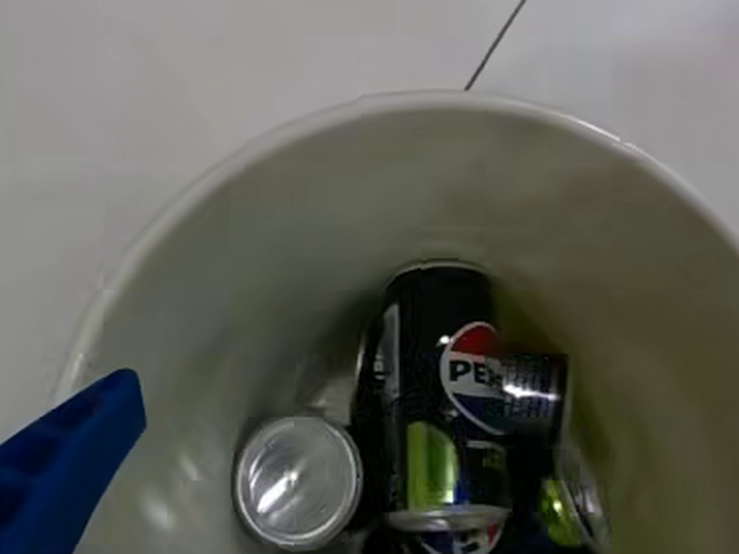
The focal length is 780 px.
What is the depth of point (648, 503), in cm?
28.2
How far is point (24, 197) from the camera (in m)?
0.468
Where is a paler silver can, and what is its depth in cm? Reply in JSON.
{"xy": [298, 475], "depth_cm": 29.8}
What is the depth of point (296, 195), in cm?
25.4
